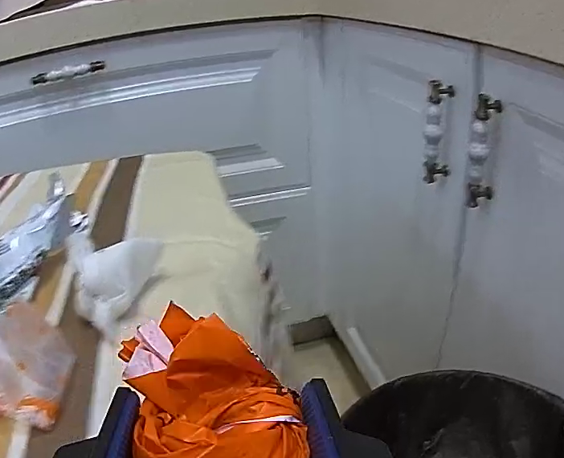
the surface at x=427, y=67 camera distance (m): 0.543
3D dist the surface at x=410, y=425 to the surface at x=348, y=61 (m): 0.536
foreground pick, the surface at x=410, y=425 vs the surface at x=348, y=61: surface at x=410, y=425
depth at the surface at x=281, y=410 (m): 0.106
